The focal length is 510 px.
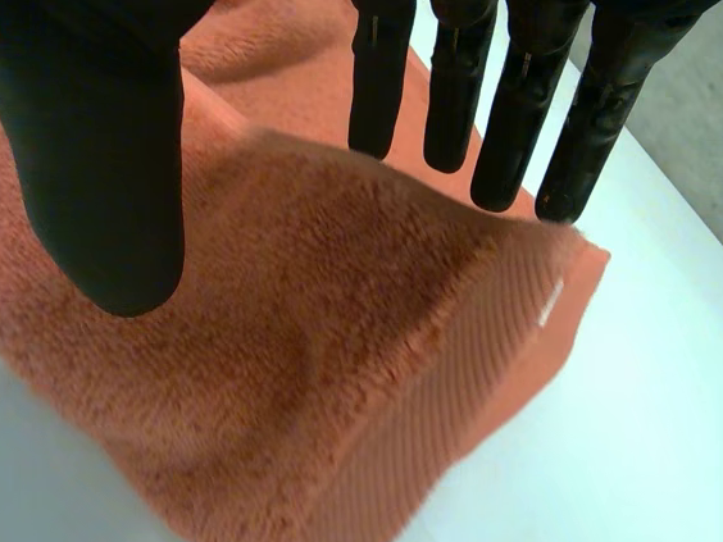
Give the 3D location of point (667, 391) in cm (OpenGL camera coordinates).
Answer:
(18.8, -7.4, -30.3)

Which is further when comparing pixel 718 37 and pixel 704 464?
pixel 718 37

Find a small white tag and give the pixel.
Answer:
[551, 301]

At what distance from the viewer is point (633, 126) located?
568 mm

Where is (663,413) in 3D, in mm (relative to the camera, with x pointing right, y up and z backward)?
(177, -83, -288)

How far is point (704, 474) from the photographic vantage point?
0.280m

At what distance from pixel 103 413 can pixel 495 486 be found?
14.4 centimetres

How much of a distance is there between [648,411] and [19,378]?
296mm

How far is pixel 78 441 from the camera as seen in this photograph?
5.12 inches

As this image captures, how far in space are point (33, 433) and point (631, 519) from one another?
0.244 metres

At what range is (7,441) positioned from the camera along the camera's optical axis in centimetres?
12.1

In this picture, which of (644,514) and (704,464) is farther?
(704,464)

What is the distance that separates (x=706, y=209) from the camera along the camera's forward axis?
550 millimetres

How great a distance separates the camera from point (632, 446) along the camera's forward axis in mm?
257

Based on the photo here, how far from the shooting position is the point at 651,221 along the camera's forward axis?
450 mm

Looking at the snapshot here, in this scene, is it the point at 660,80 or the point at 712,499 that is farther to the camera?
the point at 660,80

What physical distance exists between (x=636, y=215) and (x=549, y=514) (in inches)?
12.49

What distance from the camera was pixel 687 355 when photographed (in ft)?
1.127
